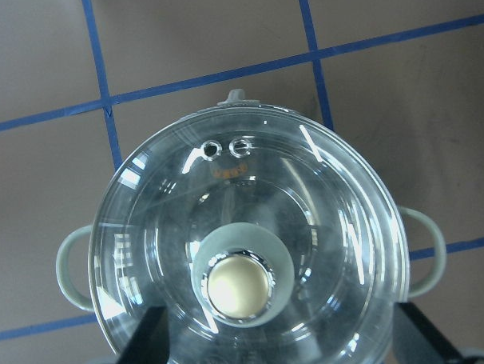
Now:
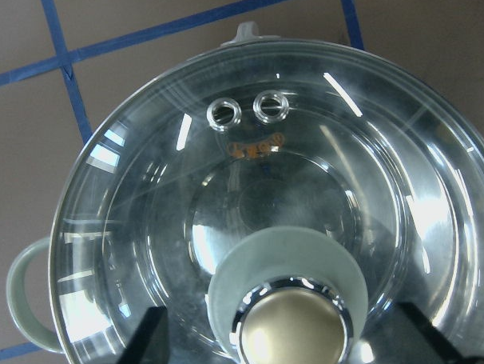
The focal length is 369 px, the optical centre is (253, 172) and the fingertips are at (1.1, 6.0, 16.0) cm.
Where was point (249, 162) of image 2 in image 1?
[236, 188]
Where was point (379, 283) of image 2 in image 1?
[329, 285]
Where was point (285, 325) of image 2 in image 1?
[234, 277]
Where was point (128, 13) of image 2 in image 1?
[156, 71]
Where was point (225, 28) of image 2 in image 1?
[226, 87]
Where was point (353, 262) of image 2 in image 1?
[286, 250]
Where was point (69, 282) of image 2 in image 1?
[101, 268]
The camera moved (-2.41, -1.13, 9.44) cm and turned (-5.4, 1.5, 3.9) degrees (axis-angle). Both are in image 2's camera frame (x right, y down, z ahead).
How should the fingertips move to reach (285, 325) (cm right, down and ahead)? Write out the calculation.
In image 1: (234, 277)
Lens distortion: small
Without the rotation = (234, 277) rotated by (5.4, -1.5, -3.9) degrees = (231, 242)
Disparity in y = 242 - 325 = -83 px
Pixels from centre = 242 - 172 = 70 px
Depth = (focal length * move down - pixels from centre * move ahead) / disparity = (369 * (-1.13) - 70 * 9.44) / (-83) = (-416.97 - 660.8) / (-83) = -1077.77 / (-83) = 13.0 cm
Right of the camera = (x - centre x) * depth / focal length = (285 - 253) * 13.0 / 369 = 1.1 cm
Down from the camera = (y - centre y) * depth / focal length = (325 - 172) * 13.0 / 369 = 5.4 cm
Offset = (right, down, depth) - fingertips = (1.1, 5.4, 13.0) - (1.1, 6.0, 16.0) = (0.0, -0.6, -3.0) cm
Between the fingers? maybe
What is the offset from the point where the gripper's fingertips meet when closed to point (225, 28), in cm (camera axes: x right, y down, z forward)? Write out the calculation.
In image 1: (226, 87)
Lens distortion: small
Without the rotation = (226, 87) rotated by (5.4, -1.5, -3.9) degrees = (208, 52)
Disparity in y = 52 - 28 = 24 px
Pixels from centre = 52 - 172 = -120 px
Depth = (focal length * move down - pixels from centre * move ahead) / disparity = (369 * (-1.13) - (-120) * 9.44) / 24 = (-416.97 - (-1132.8)) / 24 = 715.83 / 24 = 29.8 cm
Right of the camera = (x - centre x) * depth / focal length = (225 - 253) * 29.8 / 369 = -2.3 cm
Down from the camera = (y - centre y) * depth / focal length = (28 - 172) * 29.8 / 369 = -11.6 cm
Offset = (right, down, depth) - fingertips = (-2.3, -11.6, 29.8) - (1.1, 6.0, 16.0) = (-3.4, -17.6, 13.8) cm
Between the fingers? no
